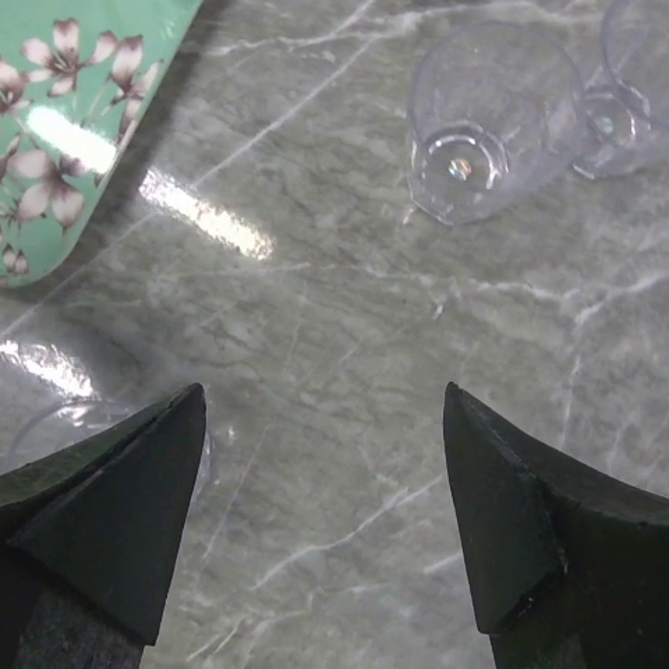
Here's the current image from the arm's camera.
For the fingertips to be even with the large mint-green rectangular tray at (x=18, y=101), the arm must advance ten inches.
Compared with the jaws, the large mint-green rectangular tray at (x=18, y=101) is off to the left.
